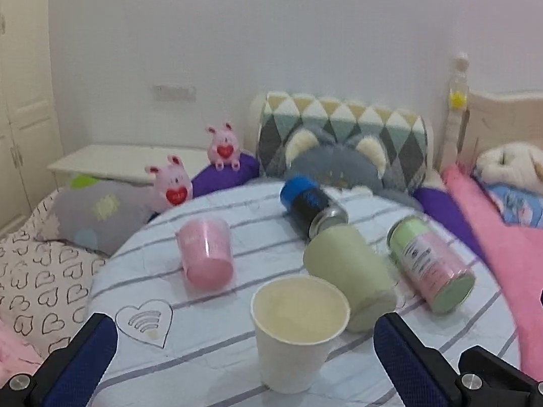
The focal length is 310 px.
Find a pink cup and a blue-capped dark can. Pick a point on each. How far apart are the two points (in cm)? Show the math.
Pink cup: pixel (203, 238), depth ≈ 34.9 cm
Blue-capped dark can: pixel (313, 211), depth ≈ 41.9 cm
Offset in the image plane ≈ 14.4 cm
Depth offset = 41.9 - 34.9 = 7.0 cm
Total distance = √(offset in the image plane² + depth offset²) = √(14.4² + 7.0²) = 16.0 cm
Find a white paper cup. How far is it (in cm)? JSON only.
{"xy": [299, 313], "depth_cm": 25.5}
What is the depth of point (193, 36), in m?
1.227
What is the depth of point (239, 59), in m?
1.229
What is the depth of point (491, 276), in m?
0.365
